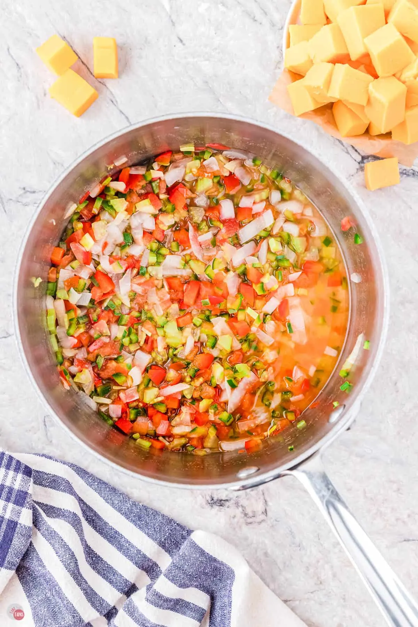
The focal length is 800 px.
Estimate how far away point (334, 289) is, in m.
0.482
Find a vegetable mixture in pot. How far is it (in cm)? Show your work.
Pixel: (196, 302)
Opposite edges: (152, 159), (244, 448)
Apparent size = sqrt((244 - 152)^2 + (448 - 159)^2) = 303 px
Actual size: about 17.9 cm
Depth = focal length * actual size / apparent size = 800 * 17.9 / 303 = 47.3 cm
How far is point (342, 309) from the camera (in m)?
0.485
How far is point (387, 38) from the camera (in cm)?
42.2
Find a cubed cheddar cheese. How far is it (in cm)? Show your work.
Pixel: (386, 103)
Opposite edges: (383, 132), (388, 76)
Apparent size = sqrt((388 - 383)^2 + (132 - 76)^2) = 56 px
Actual size: about 3.0 cm
Depth = focal length * actual size / apparent size = 800 * 3.0 / 56 = 42.9 cm
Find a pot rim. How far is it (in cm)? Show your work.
Pixel: (345, 416)
Opposite edges: (87, 149), (319, 450)
Apparent size = sqrt((319 - 87)^2 + (450 - 149)^2) = 380 px
Actual size: about 20.5 cm
Depth = focal length * actual size / apparent size = 800 * 20.5 / 380 = 43.2 cm
